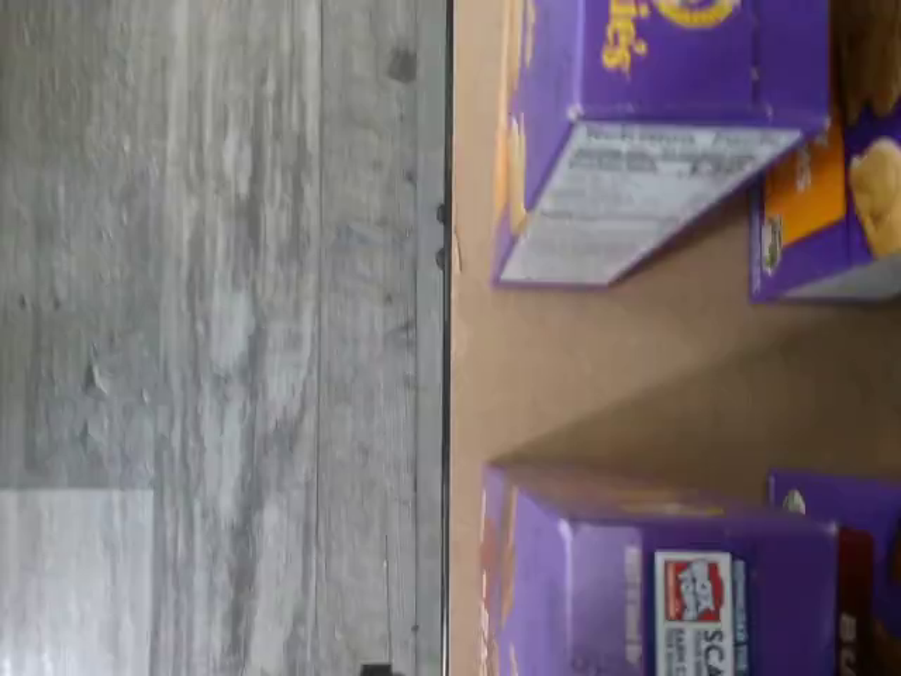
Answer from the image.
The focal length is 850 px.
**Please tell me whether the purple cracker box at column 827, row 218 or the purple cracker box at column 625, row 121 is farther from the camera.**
the purple cracker box at column 827, row 218

